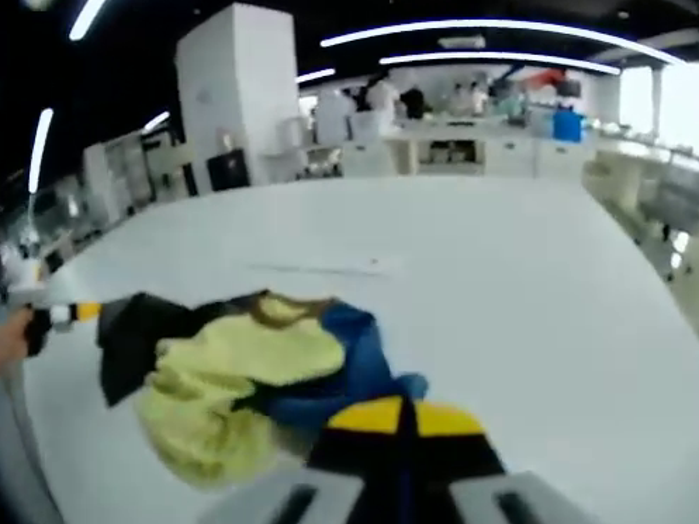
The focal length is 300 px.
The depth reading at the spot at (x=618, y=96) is 354.5 cm.
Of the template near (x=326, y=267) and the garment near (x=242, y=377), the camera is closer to the garment.
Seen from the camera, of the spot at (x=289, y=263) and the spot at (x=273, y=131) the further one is the spot at (x=273, y=131).
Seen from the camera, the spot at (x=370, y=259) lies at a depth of 48.6 cm.
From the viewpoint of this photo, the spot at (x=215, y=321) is 39.4 cm away.
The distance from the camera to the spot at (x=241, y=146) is 264.0 cm.
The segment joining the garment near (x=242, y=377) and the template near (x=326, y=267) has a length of 24.9 cm.
